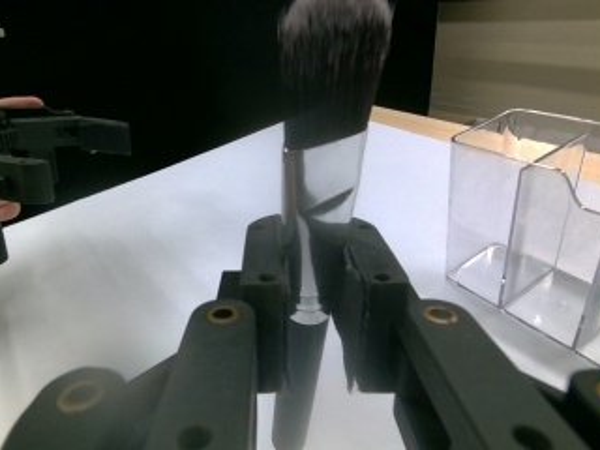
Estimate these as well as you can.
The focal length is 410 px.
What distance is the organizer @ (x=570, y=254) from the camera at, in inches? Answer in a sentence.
Its depth is about 7.9 in.

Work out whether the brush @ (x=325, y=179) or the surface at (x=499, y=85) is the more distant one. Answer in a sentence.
I'd go with the surface at (x=499, y=85).

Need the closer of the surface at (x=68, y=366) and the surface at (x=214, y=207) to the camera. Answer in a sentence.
The nearer one is the surface at (x=68, y=366).

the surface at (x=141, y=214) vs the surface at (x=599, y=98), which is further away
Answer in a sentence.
That's the surface at (x=599, y=98).

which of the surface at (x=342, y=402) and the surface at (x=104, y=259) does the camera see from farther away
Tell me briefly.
The surface at (x=104, y=259), I'd say.

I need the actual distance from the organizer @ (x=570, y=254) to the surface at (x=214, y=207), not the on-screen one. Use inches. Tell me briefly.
Straight line: 12.0 in.

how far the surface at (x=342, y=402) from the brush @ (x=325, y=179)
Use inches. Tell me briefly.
7.0 in or so.

